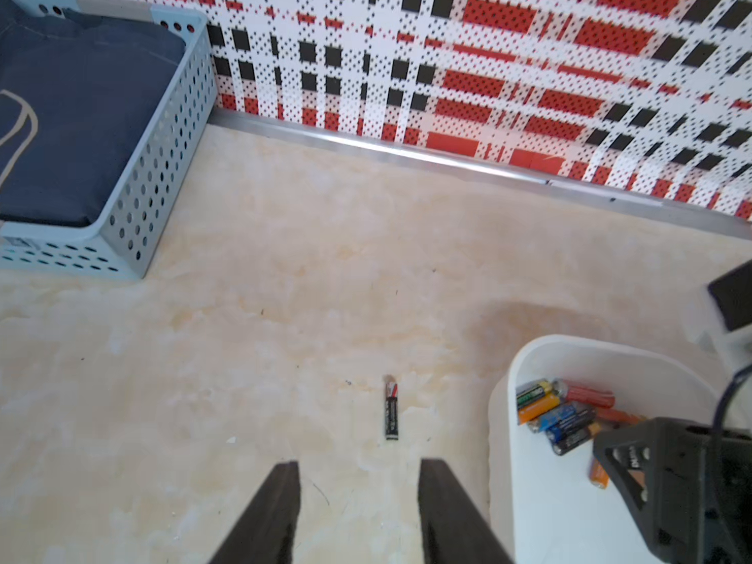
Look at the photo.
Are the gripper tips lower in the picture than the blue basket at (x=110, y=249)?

Yes

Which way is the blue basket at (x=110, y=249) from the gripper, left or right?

Left

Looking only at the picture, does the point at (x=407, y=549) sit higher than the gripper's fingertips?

No

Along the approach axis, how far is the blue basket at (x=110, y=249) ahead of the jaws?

0.191m

